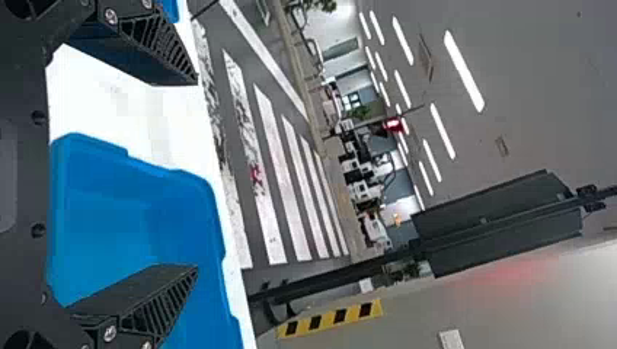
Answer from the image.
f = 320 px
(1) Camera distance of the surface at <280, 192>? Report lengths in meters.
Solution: I'd say 3.522 m.
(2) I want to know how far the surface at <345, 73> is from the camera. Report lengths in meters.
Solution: Looks like 7.667 m.
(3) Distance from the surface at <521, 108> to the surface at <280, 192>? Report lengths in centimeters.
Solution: Looks like 278.3 cm.
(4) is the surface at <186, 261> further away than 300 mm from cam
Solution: Yes
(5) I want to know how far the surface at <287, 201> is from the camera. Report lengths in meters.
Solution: 3.662 m, roughly.
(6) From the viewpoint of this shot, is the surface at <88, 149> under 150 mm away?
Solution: No
